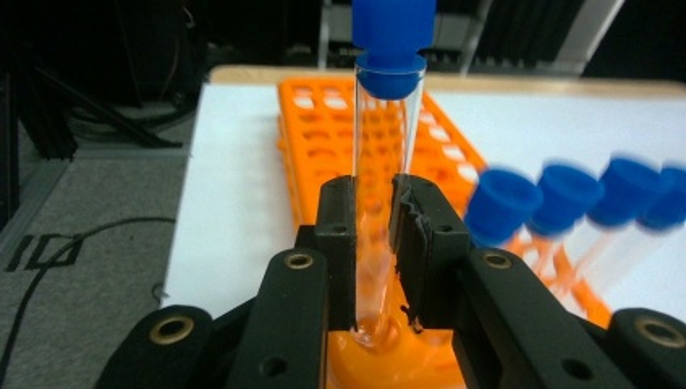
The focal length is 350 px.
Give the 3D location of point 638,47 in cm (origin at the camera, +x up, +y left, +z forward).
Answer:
(50.8, -101.6, 120.2)

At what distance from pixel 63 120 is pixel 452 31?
1.657m

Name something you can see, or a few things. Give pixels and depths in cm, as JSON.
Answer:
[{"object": "blue cap", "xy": [392, 80], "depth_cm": 5.9}, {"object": "orange tube rack", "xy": [324, 122], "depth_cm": 24.2}]

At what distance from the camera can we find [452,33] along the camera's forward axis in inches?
67.72

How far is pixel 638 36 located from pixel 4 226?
2035 millimetres

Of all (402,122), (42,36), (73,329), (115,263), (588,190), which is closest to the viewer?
(402,122)

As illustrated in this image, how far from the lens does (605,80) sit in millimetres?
1324

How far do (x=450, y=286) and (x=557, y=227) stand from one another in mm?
46

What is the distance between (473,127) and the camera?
36.6cm

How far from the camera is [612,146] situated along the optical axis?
14.71 inches

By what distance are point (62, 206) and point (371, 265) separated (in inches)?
49.27

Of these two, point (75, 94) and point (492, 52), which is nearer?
point (75, 94)

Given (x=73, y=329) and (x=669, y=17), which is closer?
(x=73, y=329)

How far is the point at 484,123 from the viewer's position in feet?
1.226

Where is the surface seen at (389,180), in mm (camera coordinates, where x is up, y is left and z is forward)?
(3, -10, 74)

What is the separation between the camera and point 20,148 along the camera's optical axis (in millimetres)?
1167

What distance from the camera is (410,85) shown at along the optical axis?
61 millimetres

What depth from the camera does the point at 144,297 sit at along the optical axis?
0.852m
